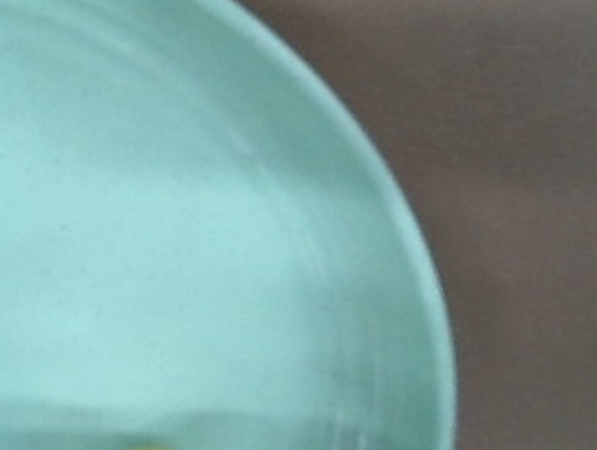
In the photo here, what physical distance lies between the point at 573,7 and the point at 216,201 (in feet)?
0.236

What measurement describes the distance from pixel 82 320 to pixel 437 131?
0.077 m

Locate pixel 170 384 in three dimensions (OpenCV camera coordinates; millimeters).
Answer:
(-26, 32, 171)

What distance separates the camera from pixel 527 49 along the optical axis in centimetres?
15.8

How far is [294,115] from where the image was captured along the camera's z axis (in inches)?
5.53

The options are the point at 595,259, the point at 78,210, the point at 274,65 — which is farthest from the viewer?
the point at 595,259

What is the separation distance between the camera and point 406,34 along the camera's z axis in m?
0.154

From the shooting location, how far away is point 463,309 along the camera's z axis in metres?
0.177

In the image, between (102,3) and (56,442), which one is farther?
(56,442)

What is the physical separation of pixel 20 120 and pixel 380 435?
9.0 cm

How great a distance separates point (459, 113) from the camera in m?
0.161

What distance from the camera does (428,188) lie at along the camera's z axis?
166 millimetres

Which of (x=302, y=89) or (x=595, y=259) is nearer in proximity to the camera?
(x=302, y=89)

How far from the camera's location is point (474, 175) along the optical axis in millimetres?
166

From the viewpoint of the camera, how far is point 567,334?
183 mm

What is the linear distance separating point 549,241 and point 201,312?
0.070 meters

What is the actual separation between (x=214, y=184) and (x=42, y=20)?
42 mm

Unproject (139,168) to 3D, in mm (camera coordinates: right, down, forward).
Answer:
(-29, -10, 153)

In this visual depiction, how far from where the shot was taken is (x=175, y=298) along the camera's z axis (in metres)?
0.164

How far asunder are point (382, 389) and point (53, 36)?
88mm

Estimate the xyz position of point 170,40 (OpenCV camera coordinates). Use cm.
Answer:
(-2.1, -3.0, 13.9)

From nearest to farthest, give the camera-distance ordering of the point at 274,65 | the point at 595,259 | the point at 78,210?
the point at 274,65, the point at 78,210, the point at 595,259

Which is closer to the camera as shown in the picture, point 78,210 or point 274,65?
point 274,65
